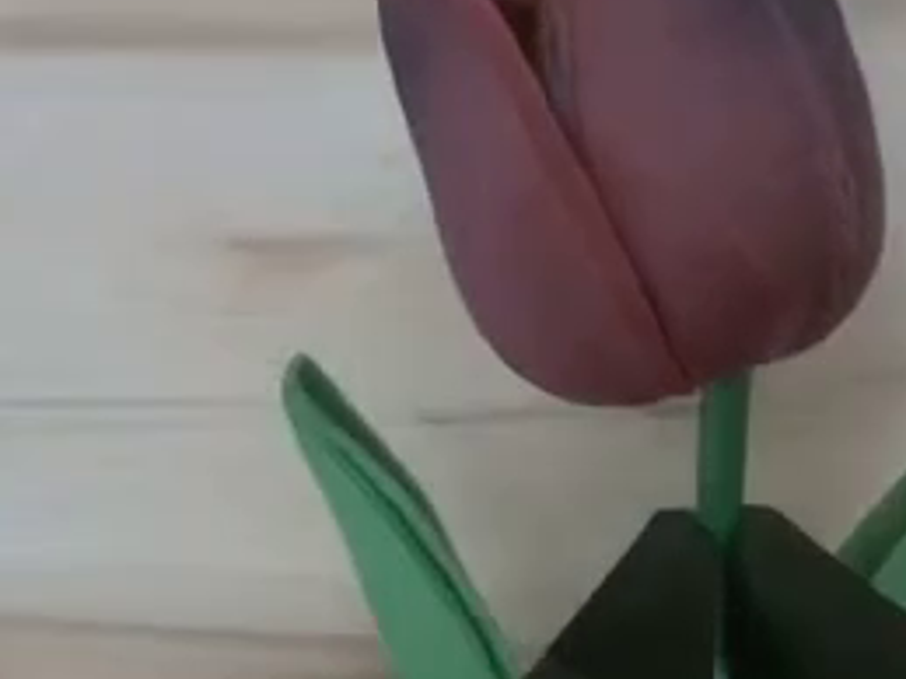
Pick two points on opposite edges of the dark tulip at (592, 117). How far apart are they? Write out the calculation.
Actual size ≈ 3.9 cm
Endpoints: (429, 176), (844, 28)
Apparent size = √((844 − 429)² + (176 − 28)²) = 441 px
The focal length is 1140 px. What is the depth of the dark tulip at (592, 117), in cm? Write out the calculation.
Distance = focal length × actual size / apparent size = 1140 × 3.9 / 441 = 10.1 cm
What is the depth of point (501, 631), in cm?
14.9
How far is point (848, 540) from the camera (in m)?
0.141
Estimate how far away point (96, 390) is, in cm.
15.4
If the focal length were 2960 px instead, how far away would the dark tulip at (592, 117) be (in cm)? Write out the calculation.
Distance = focal length × actual size / apparent size = 2960 × 3.9 / 441 = 26.2 cm
